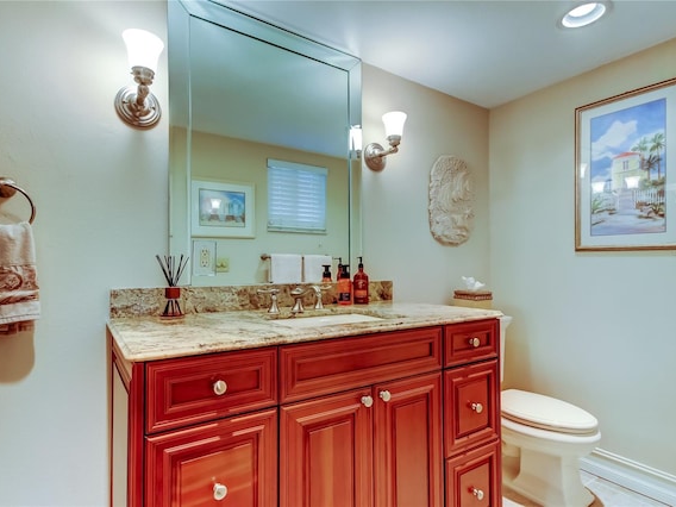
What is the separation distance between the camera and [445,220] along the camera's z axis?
2.36 meters

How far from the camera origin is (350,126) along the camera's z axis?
2008 millimetres

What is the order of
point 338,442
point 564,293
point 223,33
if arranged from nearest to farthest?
point 338,442 → point 223,33 → point 564,293

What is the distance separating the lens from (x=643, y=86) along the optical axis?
6.33 feet

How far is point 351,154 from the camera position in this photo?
201 cm

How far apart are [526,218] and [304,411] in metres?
1.99

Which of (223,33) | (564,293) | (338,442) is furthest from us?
(564,293)

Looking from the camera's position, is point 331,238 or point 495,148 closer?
point 331,238

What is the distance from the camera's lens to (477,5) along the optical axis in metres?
1.57

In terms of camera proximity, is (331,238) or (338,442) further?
(331,238)

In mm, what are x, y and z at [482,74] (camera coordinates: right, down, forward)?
(824, -1022, 2154)

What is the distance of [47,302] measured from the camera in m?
1.24

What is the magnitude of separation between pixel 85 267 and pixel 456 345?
1.39m

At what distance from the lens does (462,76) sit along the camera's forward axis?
85.8 inches

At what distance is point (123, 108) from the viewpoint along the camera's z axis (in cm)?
135

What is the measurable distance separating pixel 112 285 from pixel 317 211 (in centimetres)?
95

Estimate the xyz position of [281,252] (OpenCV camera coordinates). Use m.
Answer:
(-0.27, 0.00, 1.76)

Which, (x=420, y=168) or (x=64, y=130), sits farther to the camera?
(x=420, y=168)

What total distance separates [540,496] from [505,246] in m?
1.43

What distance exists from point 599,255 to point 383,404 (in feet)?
5.30

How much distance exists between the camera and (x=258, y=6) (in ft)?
5.18

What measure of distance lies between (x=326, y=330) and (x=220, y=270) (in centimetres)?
65

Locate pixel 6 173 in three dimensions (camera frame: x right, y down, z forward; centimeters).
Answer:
(-105, -26, 119)
